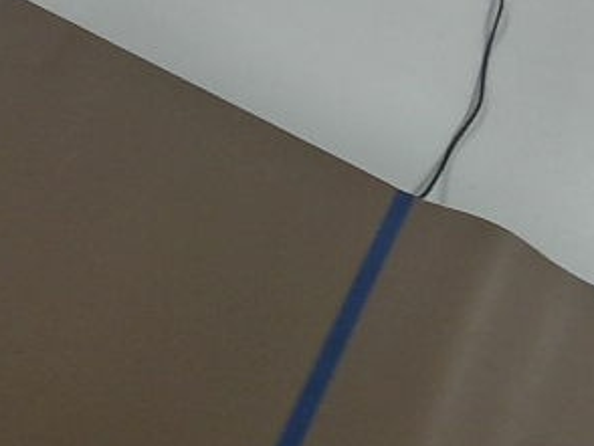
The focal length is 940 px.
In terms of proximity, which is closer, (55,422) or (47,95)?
(55,422)

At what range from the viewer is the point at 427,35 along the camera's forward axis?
0.679 m

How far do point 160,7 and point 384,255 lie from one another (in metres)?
0.280

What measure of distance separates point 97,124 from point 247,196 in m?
0.082

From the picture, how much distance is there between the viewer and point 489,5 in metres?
0.700

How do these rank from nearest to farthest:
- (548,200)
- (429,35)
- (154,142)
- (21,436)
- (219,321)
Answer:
(21,436), (219,321), (154,142), (548,200), (429,35)

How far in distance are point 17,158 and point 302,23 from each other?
267mm

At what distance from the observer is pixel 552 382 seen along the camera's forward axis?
45.6 cm

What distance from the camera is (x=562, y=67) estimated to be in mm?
683

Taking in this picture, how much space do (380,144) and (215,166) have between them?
0.596 feet

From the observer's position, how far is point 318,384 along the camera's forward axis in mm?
440

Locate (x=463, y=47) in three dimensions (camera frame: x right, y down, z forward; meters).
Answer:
(0.121, -0.128, 0.679)

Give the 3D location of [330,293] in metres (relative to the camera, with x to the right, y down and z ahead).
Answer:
(0.016, 0.035, 0.460)

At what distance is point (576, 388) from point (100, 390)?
22.8 centimetres

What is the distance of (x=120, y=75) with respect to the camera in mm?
496

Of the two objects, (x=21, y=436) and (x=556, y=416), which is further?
(x=556, y=416)

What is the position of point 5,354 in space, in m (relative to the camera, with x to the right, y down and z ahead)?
(-0.127, 0.058, 0.427)

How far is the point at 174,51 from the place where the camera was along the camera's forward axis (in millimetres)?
642

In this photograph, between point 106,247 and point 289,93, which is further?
point 289,93

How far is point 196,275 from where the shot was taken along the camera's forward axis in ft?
1.492

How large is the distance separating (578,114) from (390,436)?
13.15 inches

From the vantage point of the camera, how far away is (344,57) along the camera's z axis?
26.00 inches

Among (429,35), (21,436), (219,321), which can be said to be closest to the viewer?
(21,436)
